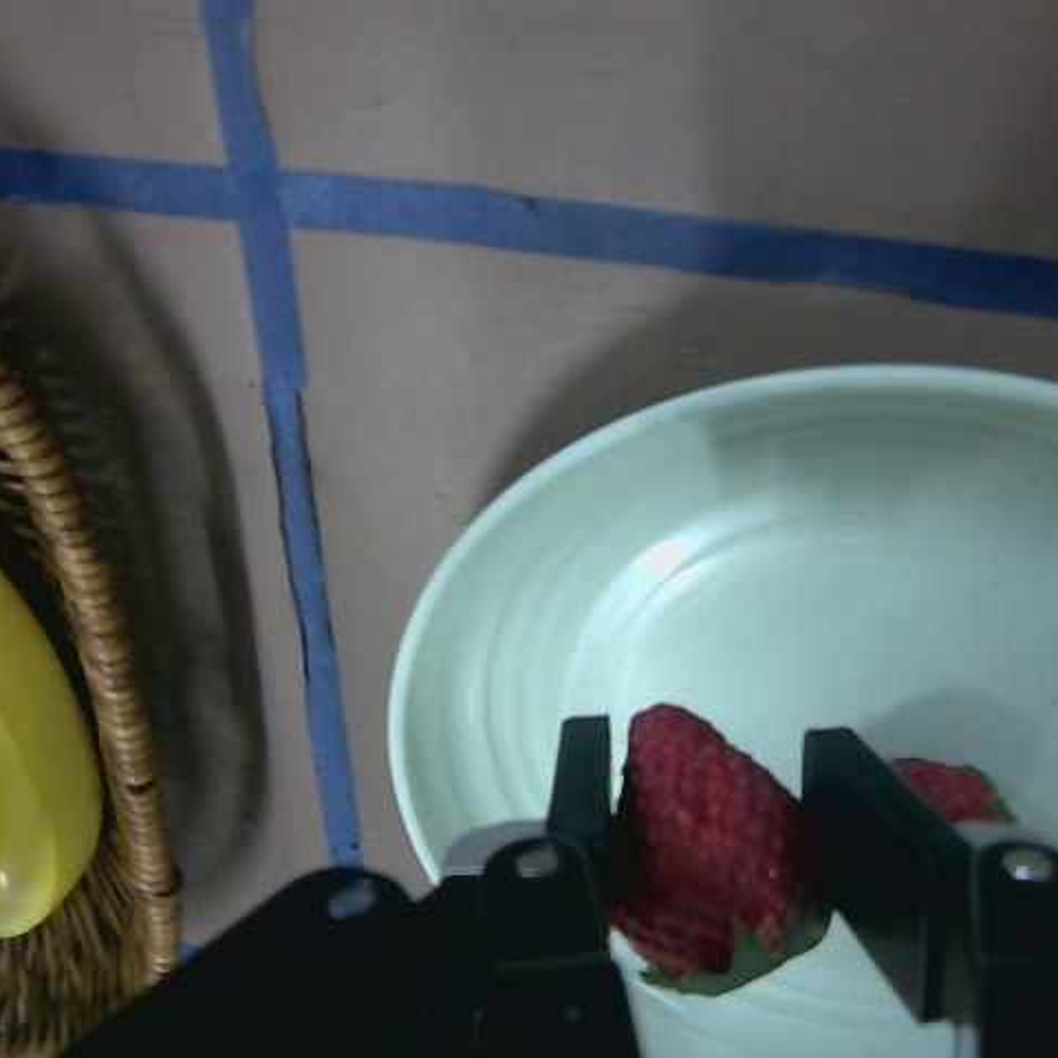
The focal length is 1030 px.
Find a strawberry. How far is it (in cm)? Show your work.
Location: (713, 860)
Edge pixels: (720, 735), (720, 990)
Span in the image = 990 − 735 = 255 px
Real span ≈ 3.2 cm
Depth = focal length × real span / span in the image = 1030 × 3.2 / 255 = 12.9 cm
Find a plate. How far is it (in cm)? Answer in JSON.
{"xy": [1012, 574], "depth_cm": 18.1}
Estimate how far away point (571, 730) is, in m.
0.148
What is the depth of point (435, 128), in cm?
16.9
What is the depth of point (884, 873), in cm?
11.9
